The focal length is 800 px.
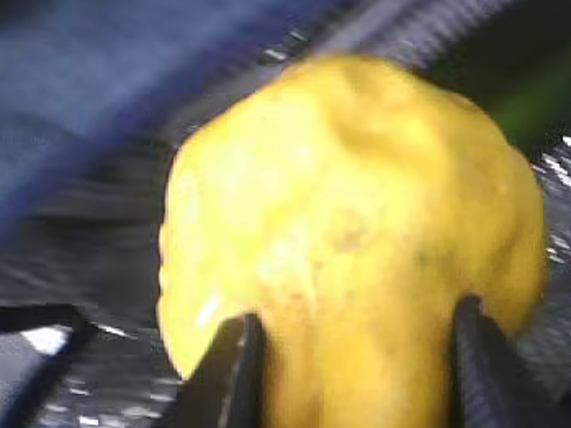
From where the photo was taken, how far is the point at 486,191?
121 millimetres

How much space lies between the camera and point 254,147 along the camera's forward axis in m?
0.12

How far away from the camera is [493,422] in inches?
3.37

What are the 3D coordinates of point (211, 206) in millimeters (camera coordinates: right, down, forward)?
(-11, -1, 118)

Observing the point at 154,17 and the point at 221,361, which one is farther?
the point at 154,17

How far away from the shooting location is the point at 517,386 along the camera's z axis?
0.09 meters

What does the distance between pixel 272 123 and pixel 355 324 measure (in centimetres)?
3.3

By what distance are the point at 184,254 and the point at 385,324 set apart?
0.03 meters

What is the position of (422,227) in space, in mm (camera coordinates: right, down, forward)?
(19, 2, 110)

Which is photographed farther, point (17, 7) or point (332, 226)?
point (17, 7)

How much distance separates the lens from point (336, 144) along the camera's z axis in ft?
0.37

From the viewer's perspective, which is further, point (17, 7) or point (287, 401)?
point (17, 7)

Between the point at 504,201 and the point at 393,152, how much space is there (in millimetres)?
22

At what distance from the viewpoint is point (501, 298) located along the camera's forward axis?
12.4 cm

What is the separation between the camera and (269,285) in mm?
108

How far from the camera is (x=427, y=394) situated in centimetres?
10.1
